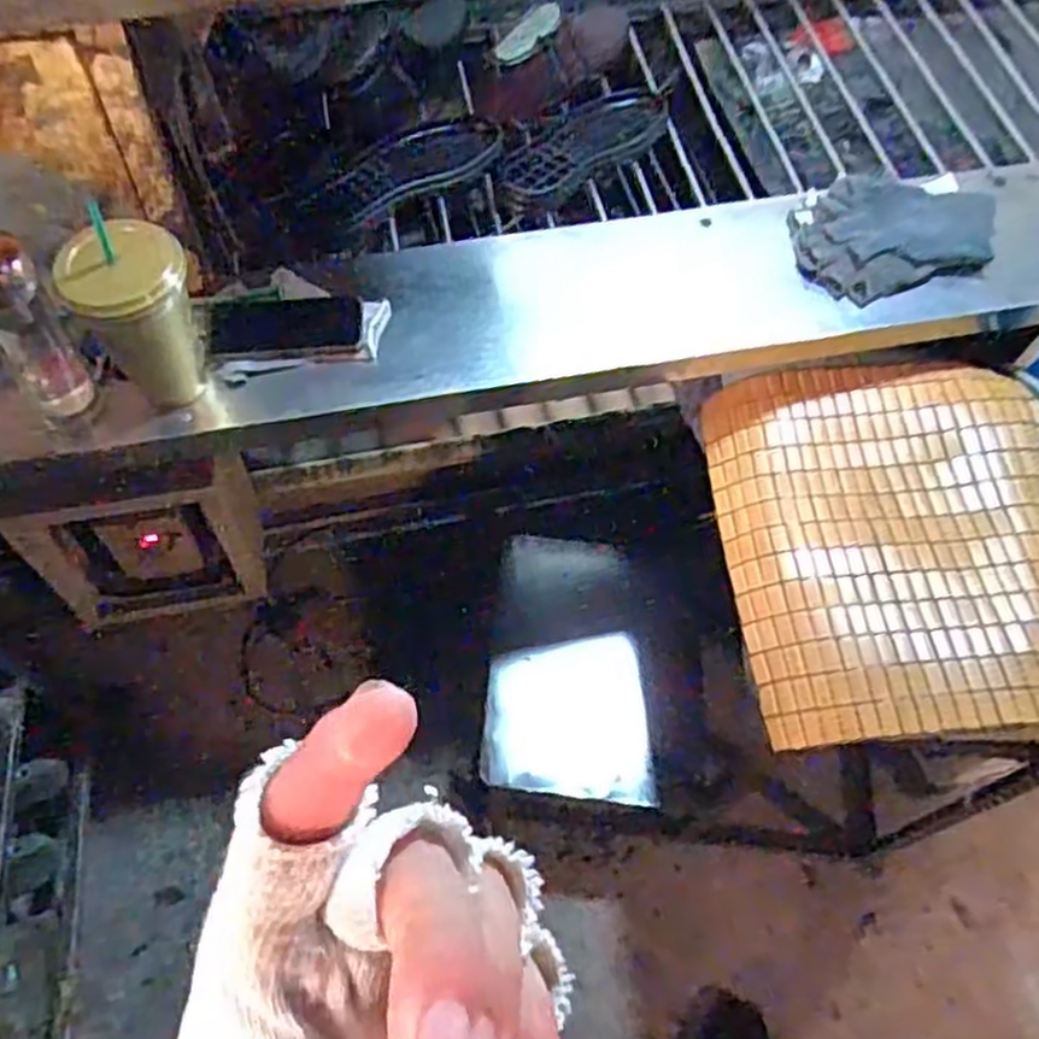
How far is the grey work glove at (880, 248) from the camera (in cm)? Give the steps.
Endpoints: (794, 259), (995, 200)
Physical size ≈ 24.0 cm
Apparent size = √((995 − 794)² + (259 − 200)²) = 209 px
Focal length ≈ 880 px
Distance from the camera = focal length × physical size ÷ apparent size = 880 × 24.0 ÷ 209 = 101.1 cm
